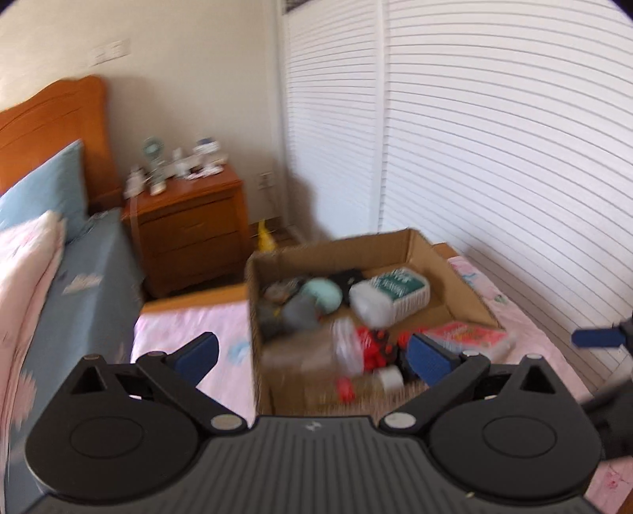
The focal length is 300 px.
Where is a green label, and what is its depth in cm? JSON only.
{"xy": [390, 295], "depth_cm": 32.8}
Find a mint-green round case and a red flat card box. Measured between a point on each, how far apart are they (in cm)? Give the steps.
Mint-green round case: at (321, 295), depth ≈ 37.7 cm
Red flat card box: at (471, 336), depth ≈ 25.4 cm
Gap in the image plane ≈ 14.8 cm
Depth gap = 37.7 - 25.4 = 12.3 cm
Distance = sqrt(gap in the image plane^2 + depth gap^2) = sqrt(14.8^2 + 12.3^2) = 19.2 cm
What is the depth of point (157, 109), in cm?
105.4
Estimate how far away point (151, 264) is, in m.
1.049
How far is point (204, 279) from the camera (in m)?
1.211
